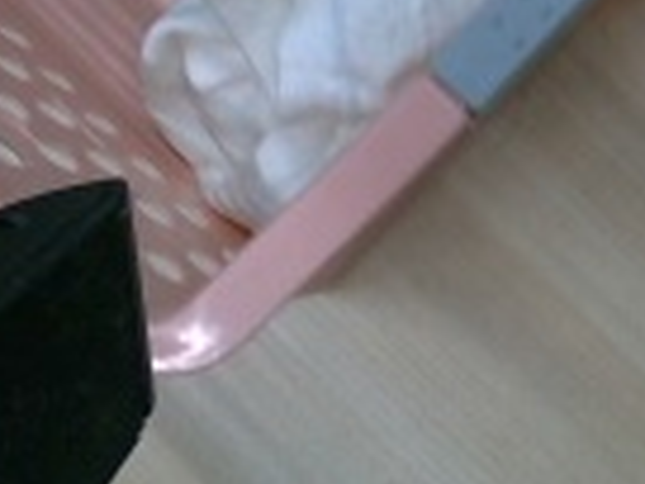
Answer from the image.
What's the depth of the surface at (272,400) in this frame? Roughly 0.248 m from the viewpoint.
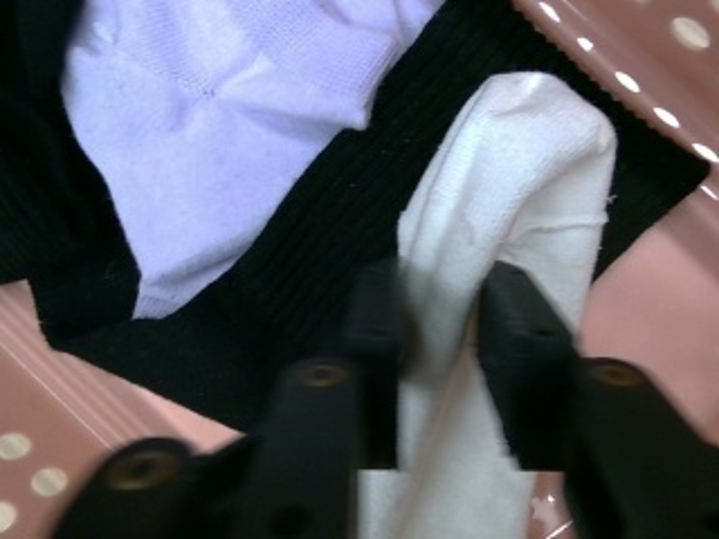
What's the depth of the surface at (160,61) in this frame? Roughly 0.124 m from the viewpoint.
